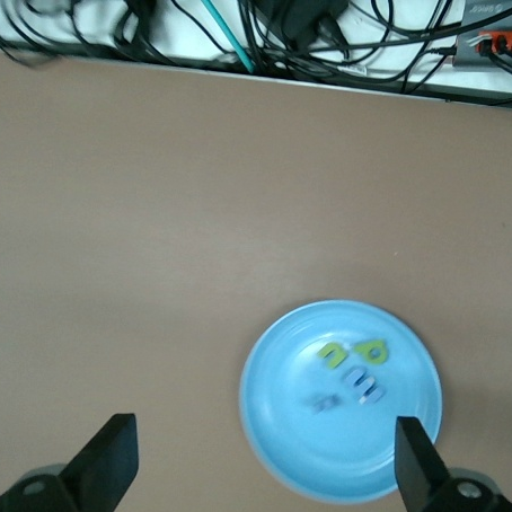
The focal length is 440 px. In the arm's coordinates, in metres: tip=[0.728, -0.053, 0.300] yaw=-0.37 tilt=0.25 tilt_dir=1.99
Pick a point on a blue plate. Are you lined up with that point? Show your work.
Blue plate: at (338, 367)
Where the gripper would land: (336, 359)
Error right in the image ≈ 0.002 m
Error up in the image ≈ -0.009 m
Image right, in the arm's axes = (cos(yaw), sin(yaw)) = (cos(-0.37), sin(-0.37)) = (0.932, -0.362)
Image up, in the arm's axes = (-sin(yaw), cos(yaw)) = (0.362, 0.932)
Move = error right * image right + error up * image up = 0.002 * (0.932, -0.362) + (-0.009) * (0.362, 0.932) = (-0.001, -0.009) m
Target = tip + move = (0.728, -0.053) + (-0.001, -0.009) = (0.727, -0.062) m
Distance to move = sqrt((-0.001)^2 + (-0.009)^2) = 0.009 m
Lined up (within 0.02 m)? 0.009 < 0.02, so yes
